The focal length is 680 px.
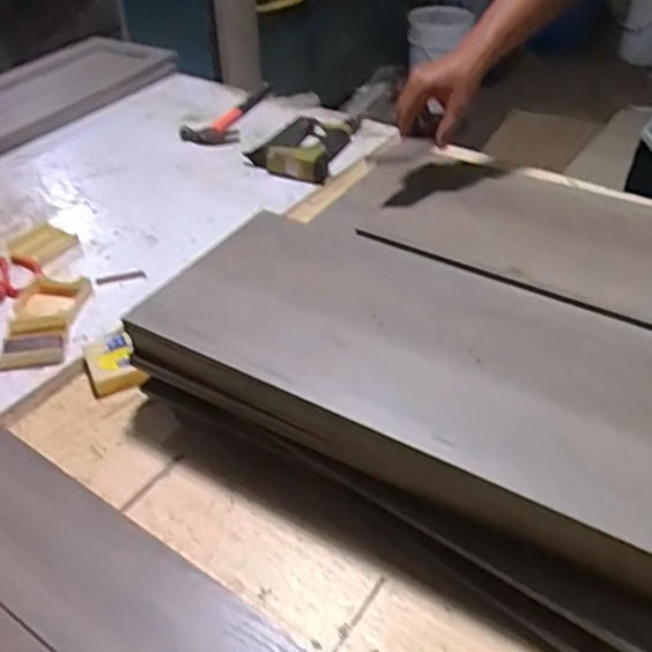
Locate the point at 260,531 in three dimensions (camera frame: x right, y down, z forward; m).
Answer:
(-0.058, 0.183, 0.604)

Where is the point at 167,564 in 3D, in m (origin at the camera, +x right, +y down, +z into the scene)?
(-0.134, 0.201, 0.571)

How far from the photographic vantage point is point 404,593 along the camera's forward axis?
22.06 inches

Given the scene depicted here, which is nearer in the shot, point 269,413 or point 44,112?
point 269,413

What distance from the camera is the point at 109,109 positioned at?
127.6cm

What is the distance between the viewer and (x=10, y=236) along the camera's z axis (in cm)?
93.0

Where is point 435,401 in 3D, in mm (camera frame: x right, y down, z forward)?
(89, 62, 553)

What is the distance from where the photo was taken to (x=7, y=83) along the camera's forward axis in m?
1.248

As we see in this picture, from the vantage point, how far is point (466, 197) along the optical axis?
3.258 feet

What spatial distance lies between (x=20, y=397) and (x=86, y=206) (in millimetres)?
354

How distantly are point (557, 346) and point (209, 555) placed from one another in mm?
356

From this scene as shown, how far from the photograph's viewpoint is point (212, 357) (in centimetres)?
60.7

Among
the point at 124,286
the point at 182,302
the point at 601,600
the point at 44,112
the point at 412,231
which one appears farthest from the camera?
the point at 44,112

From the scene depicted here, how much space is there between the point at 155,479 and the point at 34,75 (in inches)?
38.29

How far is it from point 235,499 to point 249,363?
0.137 metres

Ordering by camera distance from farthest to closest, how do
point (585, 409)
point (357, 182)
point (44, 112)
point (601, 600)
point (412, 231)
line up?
1. point (44, 112)
2. point (357, 182)
3. point (412, 231)
4. point (585, 409)
5. point (601, 600)

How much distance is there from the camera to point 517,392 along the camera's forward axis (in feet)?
1.871

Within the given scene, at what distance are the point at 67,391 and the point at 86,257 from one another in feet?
0.828

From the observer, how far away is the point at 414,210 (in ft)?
3.228

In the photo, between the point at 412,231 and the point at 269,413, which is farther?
the point at 412,231

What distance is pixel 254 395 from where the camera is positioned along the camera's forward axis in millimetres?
601

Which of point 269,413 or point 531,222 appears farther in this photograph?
point 531,222

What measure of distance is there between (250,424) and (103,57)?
0.926 m
